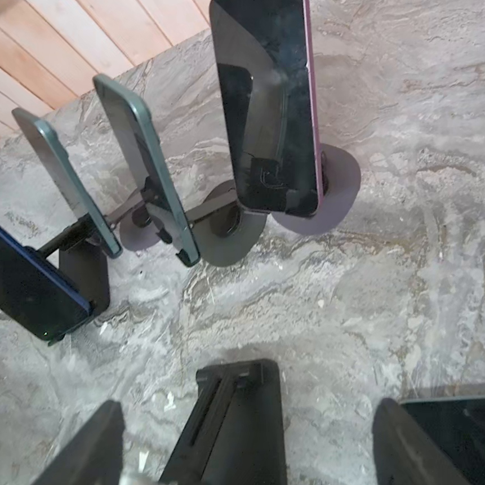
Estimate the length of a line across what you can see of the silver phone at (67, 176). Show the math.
Actual size ≈ 15.0 cm
Edge pixels: (26, 110), (116, 256)
Size in the image = √((116 - 26)² + (256 - 110)²) = 172 px
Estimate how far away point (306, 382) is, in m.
0.277
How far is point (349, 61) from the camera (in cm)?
37.7
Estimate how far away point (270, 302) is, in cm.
31.6
